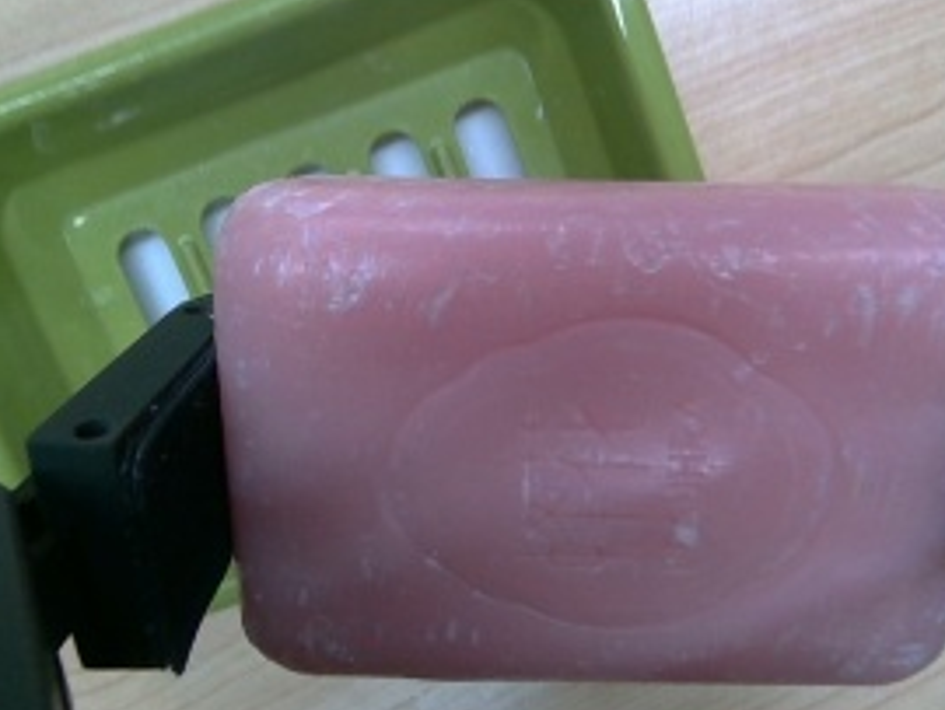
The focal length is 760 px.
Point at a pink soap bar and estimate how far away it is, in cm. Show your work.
Pixel: (614, 403)
Endpoints: (611, 676), (619, 186)
Apparent size = sqrt((619 - 611)**2 + (676 - 186)**2) = 490 px
Actual size ~ 5.0 cm
Depth = focal length * actual size / apparent size = 760 * 5.0 / 490 = 7.8 cm
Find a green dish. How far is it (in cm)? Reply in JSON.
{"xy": [484, 8], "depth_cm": 13.7}
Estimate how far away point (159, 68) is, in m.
0.119
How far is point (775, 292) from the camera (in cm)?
6.8
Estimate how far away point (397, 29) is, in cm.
13.5
